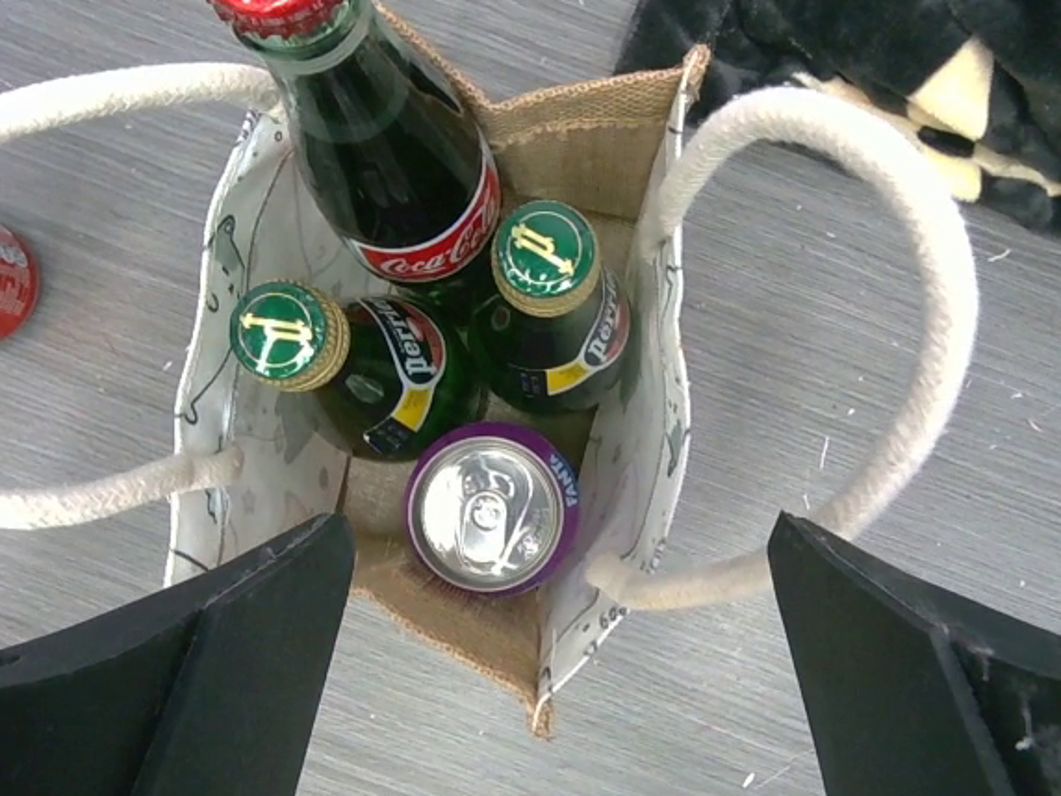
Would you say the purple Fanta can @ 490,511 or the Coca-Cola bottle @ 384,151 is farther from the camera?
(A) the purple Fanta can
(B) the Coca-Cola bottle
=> A
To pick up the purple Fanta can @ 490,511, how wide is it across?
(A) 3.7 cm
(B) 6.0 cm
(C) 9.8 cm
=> B
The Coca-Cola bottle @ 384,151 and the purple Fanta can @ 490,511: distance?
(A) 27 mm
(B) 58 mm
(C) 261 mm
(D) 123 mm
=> D
